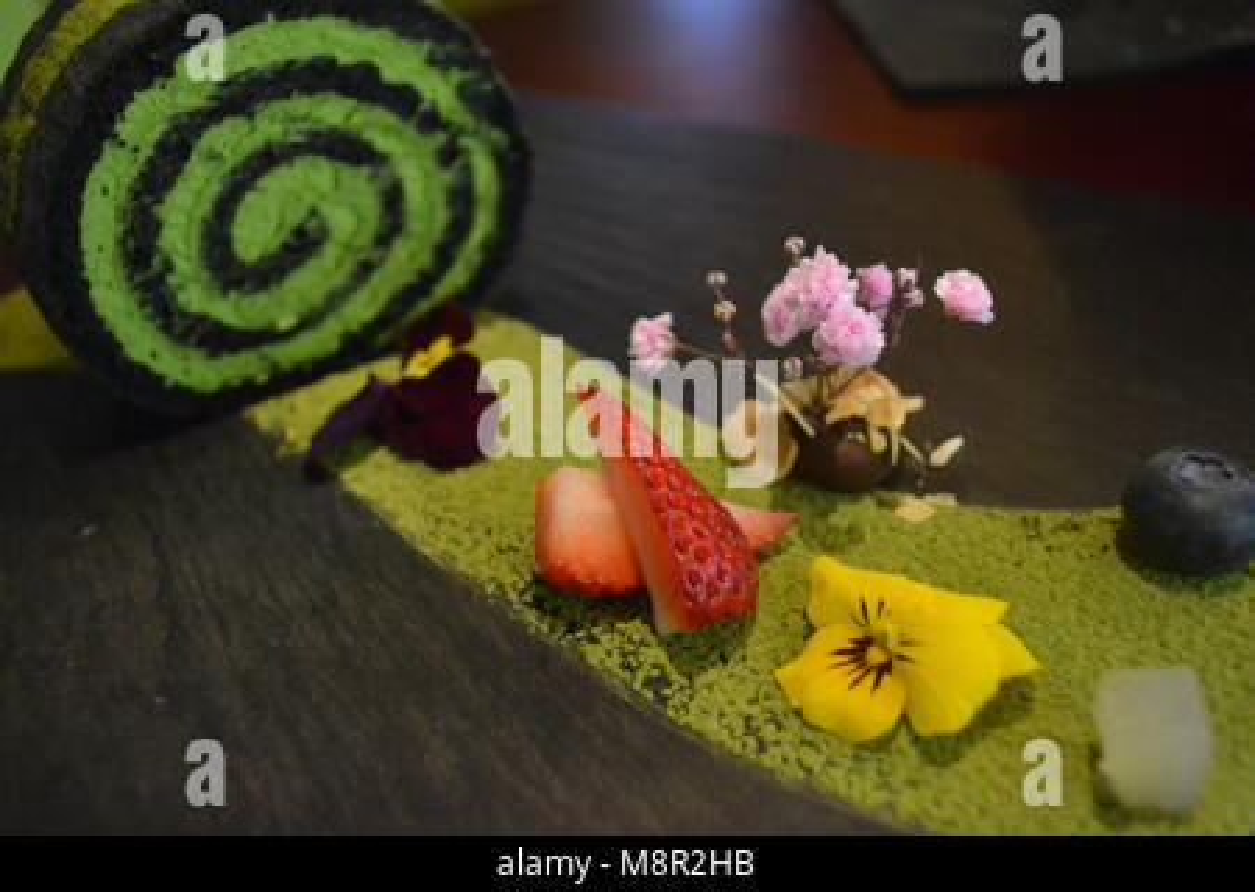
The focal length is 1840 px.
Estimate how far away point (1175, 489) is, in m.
0.216
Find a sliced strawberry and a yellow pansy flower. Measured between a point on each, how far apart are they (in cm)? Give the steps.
Sliced strawberry: pixel (598, 517), depth ≈ 22.2 cm
Yellow pansy flower: pixel (899, 653), depth ≈ 20.5 cm
Gap across the image ≈ 3.7 cm
Depth gap = 22.2 − 20.5 = 1.7 cm
Distance = √(gap across the image² + depth gap²) = √(3.7² + 1.7²) = 4.1 cm
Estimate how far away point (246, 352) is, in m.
0.267
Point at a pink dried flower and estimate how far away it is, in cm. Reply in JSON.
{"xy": [807, 296], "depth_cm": 21.3}
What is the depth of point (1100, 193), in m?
0.310
